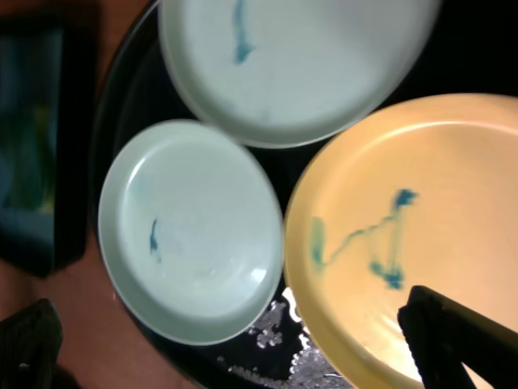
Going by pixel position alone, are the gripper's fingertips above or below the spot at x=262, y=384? Above
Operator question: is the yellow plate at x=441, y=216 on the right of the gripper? Yes
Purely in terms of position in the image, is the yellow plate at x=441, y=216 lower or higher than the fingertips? Higher
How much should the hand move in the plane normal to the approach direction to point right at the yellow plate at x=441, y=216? Right 131 mm; down 28 mm
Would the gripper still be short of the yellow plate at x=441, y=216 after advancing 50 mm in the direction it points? Yes
